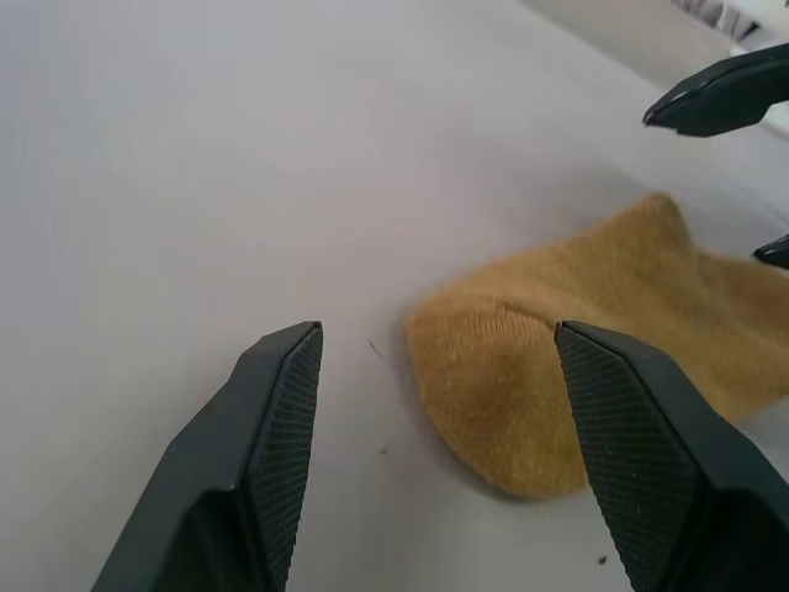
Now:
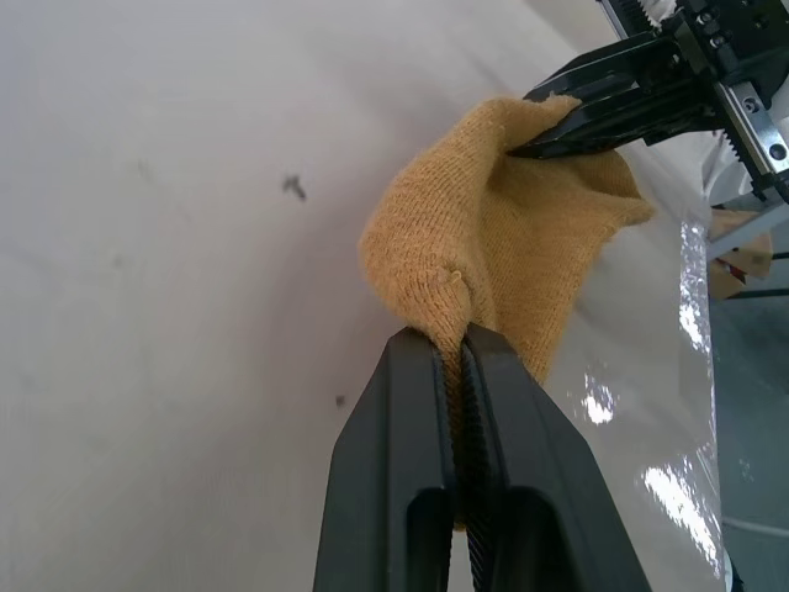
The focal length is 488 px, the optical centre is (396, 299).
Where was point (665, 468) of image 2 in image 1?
out of view
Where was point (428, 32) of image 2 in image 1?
[540, 134]
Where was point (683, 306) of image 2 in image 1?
out of view
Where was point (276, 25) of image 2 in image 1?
[422, 169]
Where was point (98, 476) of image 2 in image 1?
out of view
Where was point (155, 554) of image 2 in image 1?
out of view
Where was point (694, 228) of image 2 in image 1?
out of view
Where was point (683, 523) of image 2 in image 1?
out of view
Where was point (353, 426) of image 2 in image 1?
on the gripper
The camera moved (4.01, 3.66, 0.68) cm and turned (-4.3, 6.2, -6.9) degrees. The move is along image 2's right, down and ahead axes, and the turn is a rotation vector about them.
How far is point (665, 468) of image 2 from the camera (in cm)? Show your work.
Match in image 1: out of view, so can't triangulate
Depth by eye ≈ 15.9 cm
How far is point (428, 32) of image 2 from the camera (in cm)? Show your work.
Match in image 1: (540, 134)
Lens distortion: small
Without the rotation = (540, 134) rotated by (4.3, -6.2, 6.9) degrees = (508, 113)
Shift in y = 113 - 32 = 81 px
Pixels from centre = 113 - 299 = -186 px
Depth = (focal length * move down - pixels from centre * move ahead) / shift = (488 * 3.66 - (-186) * 0.68) / 81 = (1786.08 - (-126.48)) / 81 = 1912.56 / 81 = 23.6 cm
